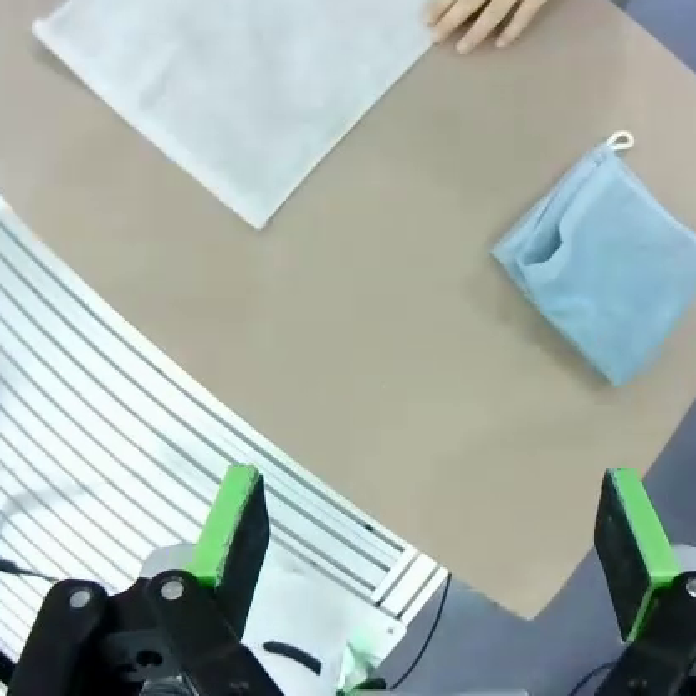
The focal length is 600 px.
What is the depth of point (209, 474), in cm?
65.2
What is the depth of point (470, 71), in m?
0.59
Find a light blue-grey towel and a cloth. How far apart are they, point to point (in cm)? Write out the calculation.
Light blue-grey towel: pixel (598, 256), depth ≈ 57.2 cm
Cloth: pixel (256, 22), depth ≈ 55.7 cm
Offset in the image plane ≈ 42.0 cm
Depth offset = 57.2 - 55.7 = 1.5 cm
Distance = √(offset in the image plane² + depth offset²) = √(42.0² + 1.5²) = 42.0 cm
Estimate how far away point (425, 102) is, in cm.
57.7
